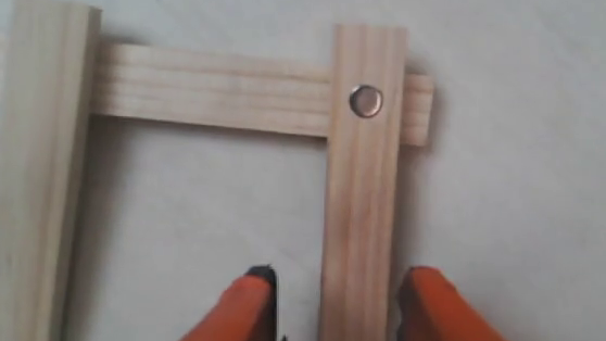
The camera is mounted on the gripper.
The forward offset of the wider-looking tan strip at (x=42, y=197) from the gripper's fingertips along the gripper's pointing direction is 2cm.
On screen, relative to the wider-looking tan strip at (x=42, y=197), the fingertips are lower.
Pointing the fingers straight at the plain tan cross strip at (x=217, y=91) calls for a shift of 3cm left and 4cm up.
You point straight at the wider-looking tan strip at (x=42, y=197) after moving 7cm left and 2cm up.
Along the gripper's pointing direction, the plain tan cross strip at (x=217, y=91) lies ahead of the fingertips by 3cm.
